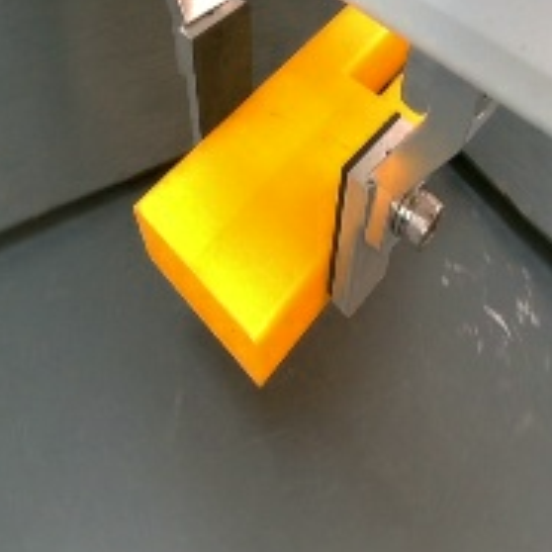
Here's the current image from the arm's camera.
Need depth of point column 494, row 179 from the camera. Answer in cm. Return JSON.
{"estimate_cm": 23.4}
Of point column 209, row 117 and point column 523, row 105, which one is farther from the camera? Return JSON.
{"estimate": "point column 209, row 117"}
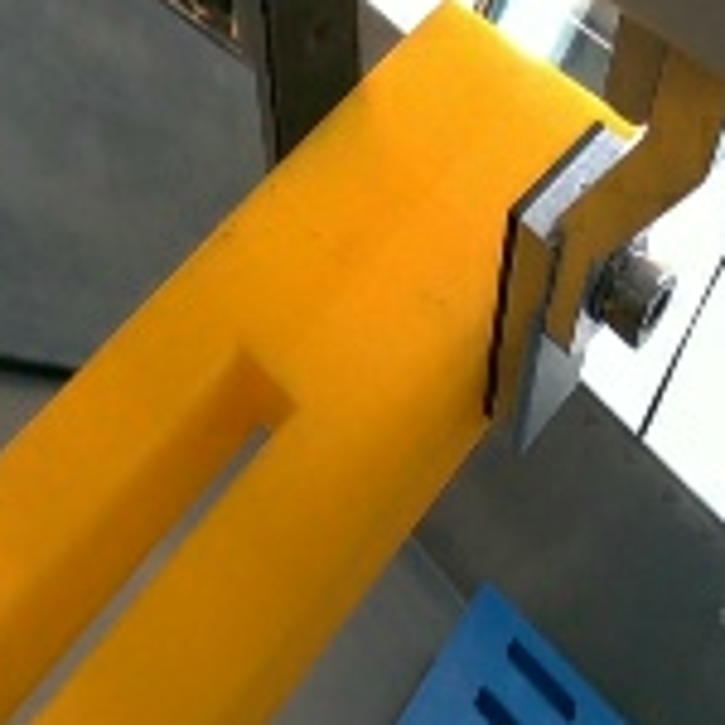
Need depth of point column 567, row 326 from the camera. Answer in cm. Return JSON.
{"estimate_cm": 10.7}
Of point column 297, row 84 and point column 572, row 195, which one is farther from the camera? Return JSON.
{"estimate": "point column 297, row 84"}
